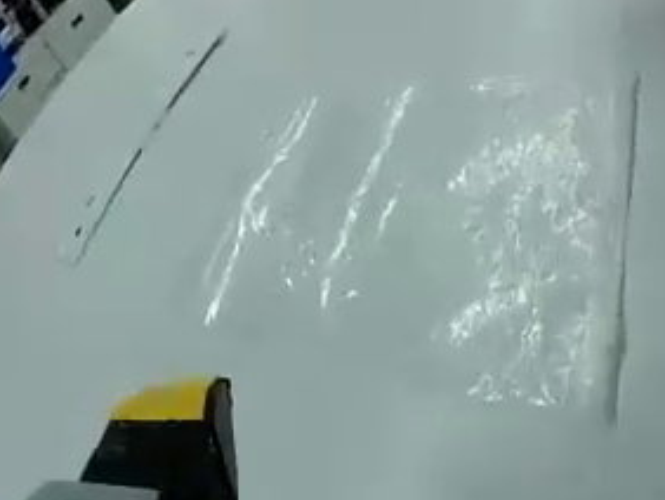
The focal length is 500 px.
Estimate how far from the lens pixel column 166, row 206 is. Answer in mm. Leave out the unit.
384
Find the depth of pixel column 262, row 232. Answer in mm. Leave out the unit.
302
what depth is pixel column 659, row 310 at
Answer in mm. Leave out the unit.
156
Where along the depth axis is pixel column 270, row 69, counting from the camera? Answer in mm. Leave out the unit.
420
